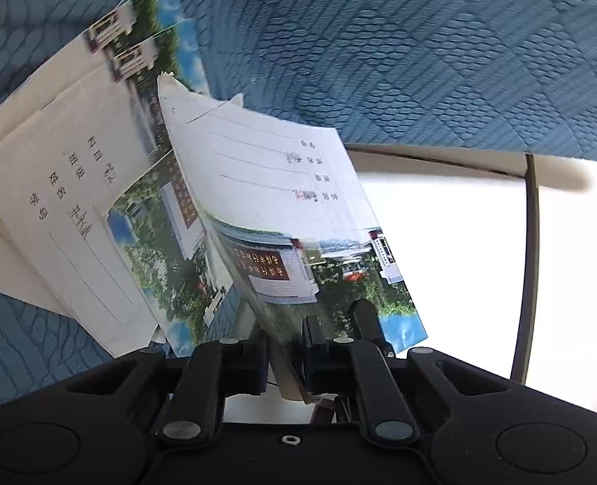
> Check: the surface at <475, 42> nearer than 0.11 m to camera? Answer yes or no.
no
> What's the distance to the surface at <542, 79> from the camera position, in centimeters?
26.7 cm
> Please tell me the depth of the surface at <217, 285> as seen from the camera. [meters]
0.316 m
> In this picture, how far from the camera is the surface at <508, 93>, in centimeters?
29.8 cm
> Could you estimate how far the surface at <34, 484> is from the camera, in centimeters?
3.6 cm
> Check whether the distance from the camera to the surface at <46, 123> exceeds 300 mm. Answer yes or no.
no
